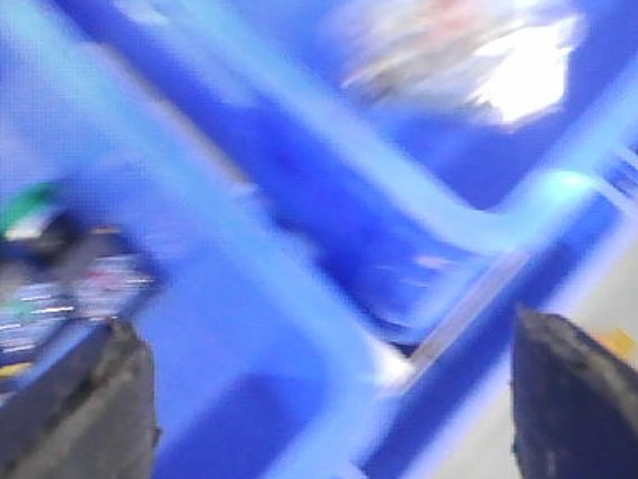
Checking: how far is point [70, 116] from point [595, 25]?
A. 14.9 cm B. 22.7 cm C. 34.6 cm
C.
Checking: how far is point [269, 401] from point [239, 471]?
A. 1.8 cm B. 3.4 cm C. 0.9 cm
B.
Checking: how far is point [421, 179] from point [633, 30]?
A. 29.6 cm B. 54.0 cm C. 98.4 cm D. 16.3 cm
A.
what depth is point [421, 179] at
A. 62.2 cm B. 42.0 cm C. 28.4 cm
C.
Give me the depth of point [633, 30].
A. 24.3 cm B. 50.7 cm
B.
Is it point [595, 25] or point [526, 453] that's farther from the camera?
A. point [526, 453] B. point [595, 25]
B.
What's the distance to point [70, 116] from the camera position?
A. 61.2 cm B. 30.8 cm
B.
So how far away from us is point [239, 471] in this picture?
A. 62.8 cm B. 38.8 cm
B.
